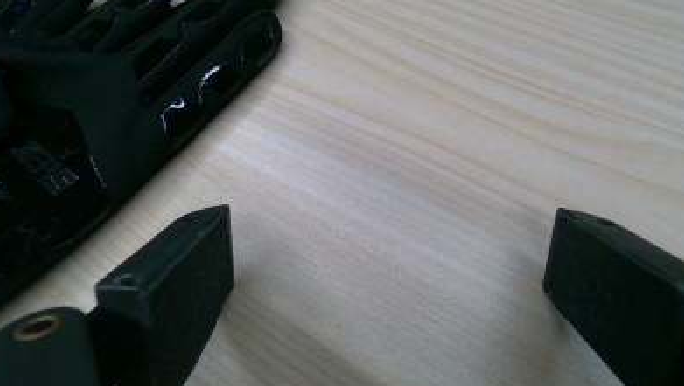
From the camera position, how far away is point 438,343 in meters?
0.097

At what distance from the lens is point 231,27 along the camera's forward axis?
14.0 centimetres

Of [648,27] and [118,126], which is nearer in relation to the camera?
[118,126]

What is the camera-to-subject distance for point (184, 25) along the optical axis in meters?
0.133

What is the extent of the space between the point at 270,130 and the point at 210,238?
0.061m

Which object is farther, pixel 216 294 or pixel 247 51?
pixel 247 51

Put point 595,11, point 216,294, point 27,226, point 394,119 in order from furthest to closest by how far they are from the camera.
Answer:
point 595,11, point 394,119, point 27,226, point 216,294

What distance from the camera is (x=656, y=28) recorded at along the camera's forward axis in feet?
0.487

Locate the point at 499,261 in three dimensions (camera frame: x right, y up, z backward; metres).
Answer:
(0.045, -0.019, -0.106)

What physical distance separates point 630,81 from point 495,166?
67 mm

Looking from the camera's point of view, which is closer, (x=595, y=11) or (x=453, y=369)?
(x=453, y=369)

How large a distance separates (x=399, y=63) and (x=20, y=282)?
0.136m

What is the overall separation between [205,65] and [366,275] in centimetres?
8.8

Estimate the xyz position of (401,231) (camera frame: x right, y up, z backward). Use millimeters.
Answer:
(17, -11, -111)

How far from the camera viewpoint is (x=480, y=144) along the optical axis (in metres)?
0.125

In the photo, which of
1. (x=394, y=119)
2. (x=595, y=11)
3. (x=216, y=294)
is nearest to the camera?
(x=216, y=294)

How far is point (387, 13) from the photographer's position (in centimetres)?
15.6

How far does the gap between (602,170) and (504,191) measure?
34 millimetres

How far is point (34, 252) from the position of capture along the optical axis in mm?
103

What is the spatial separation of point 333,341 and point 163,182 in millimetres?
71

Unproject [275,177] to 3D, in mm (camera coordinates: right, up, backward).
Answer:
(-21, 5, -120)

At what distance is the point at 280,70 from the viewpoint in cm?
14.2

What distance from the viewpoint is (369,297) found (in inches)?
4.02
